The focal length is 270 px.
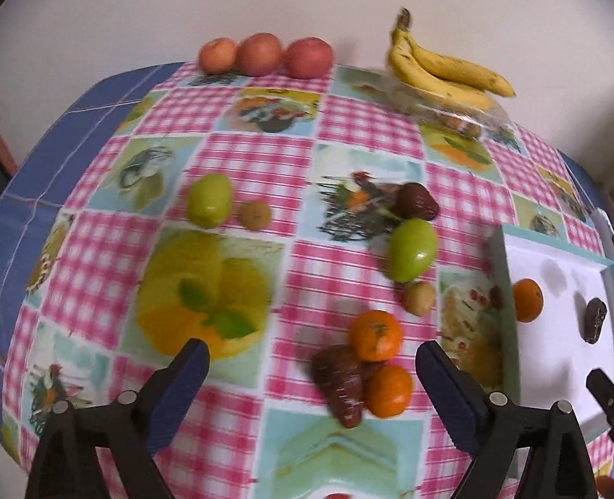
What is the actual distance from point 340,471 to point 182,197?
257mm

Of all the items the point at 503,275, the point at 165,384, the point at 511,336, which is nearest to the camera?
the point at 165,384

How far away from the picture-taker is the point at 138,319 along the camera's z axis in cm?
17.3

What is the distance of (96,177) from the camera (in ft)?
0.799

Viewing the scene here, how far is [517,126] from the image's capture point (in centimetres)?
36.4

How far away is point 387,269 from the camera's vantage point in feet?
0.650

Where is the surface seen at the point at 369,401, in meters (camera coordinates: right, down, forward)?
(0.037, 0.089, 0.136)

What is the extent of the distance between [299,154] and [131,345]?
23.1 centimetres

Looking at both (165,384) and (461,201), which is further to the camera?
(461,201)

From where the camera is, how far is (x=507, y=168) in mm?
282

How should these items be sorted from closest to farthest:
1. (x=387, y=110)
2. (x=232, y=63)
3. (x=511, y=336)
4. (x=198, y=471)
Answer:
(x=198, y=471)
(x=511, y=336)
(x=387, y=110)
(x=232, y=63)

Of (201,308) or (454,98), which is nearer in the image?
(201,308)

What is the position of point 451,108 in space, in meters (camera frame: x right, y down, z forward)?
(0.177, -0.178, 0.267)

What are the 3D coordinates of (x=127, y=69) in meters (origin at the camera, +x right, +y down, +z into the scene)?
(-0.407, -0.419, 0.407)

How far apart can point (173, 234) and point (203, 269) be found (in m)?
0.046

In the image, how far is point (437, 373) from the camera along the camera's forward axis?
8.2 centimetres

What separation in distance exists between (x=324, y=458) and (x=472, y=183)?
300 millimetres

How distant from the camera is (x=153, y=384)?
70mm

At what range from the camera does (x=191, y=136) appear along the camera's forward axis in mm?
272

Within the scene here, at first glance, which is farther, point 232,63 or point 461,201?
point 232,63

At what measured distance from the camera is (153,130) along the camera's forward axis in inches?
11.01

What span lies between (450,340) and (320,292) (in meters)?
0.110

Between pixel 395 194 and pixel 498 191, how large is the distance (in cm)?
14.4
